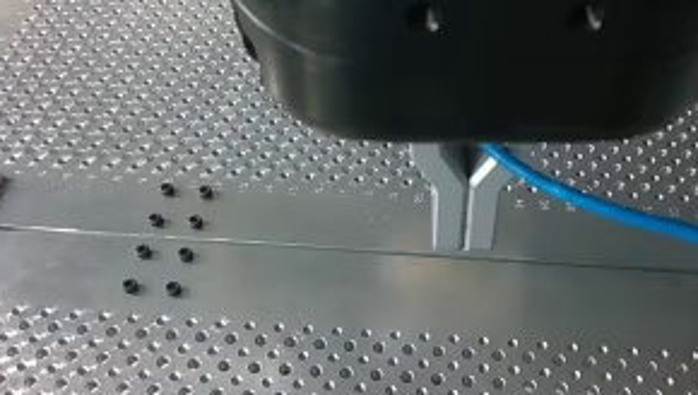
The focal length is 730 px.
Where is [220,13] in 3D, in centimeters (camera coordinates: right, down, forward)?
(-12.7, -18.3, 73.9)

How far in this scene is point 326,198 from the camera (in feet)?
1.90

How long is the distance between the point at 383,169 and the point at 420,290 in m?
0.12

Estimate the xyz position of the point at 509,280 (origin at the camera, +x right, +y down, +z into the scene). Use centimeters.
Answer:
(11.5, 6.0, 52.0)

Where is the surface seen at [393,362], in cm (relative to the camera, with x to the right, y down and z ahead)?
(3.0, 11.0, 48.7)

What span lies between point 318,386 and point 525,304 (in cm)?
15.4

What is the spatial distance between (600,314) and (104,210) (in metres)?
0.38

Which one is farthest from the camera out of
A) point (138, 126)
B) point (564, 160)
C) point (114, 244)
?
point (138, 126)

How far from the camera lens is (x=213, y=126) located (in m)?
0.64

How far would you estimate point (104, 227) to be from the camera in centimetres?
56.9

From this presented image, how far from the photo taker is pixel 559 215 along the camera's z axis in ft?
1.82

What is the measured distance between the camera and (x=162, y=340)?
19.78 inches

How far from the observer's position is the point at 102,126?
0.64 m

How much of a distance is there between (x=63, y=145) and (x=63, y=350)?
197 mm

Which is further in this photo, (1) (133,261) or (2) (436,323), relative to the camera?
(1) (133,261)

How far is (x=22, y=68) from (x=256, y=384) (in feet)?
1.30

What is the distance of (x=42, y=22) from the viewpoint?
738 millimetres

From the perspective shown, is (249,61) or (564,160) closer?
(564,160)

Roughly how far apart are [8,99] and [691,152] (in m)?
0.59

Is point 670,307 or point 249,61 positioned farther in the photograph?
point 249,61

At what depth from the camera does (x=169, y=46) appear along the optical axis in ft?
2.32

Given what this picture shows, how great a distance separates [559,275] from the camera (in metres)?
0.52

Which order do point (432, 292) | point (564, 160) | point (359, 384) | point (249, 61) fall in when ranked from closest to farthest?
point (359, 384), point (432, 292), point (564, 160), point (249, 61)
